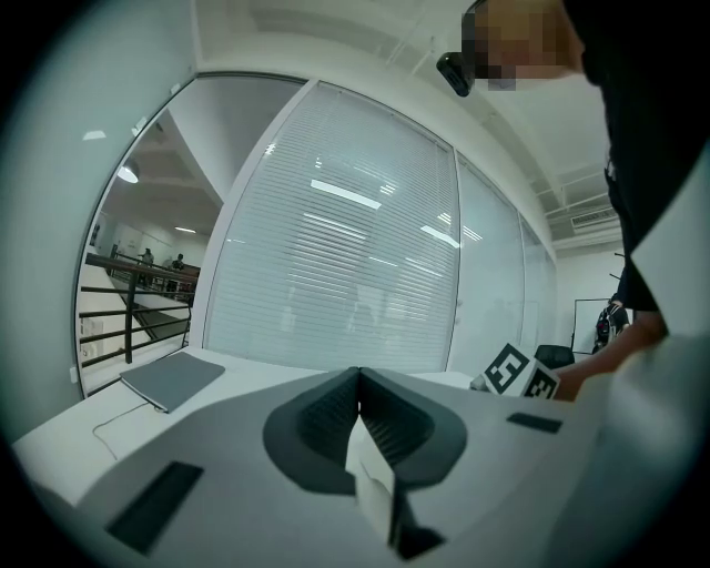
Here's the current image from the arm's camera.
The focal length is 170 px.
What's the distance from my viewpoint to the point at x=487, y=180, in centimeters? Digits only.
106.6

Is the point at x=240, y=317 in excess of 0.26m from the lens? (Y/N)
Y.

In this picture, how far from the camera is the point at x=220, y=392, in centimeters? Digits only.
27.1

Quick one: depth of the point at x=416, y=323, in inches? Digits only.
27.5

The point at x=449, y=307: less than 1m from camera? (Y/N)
Y.

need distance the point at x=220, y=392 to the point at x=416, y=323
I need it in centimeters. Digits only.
71.2

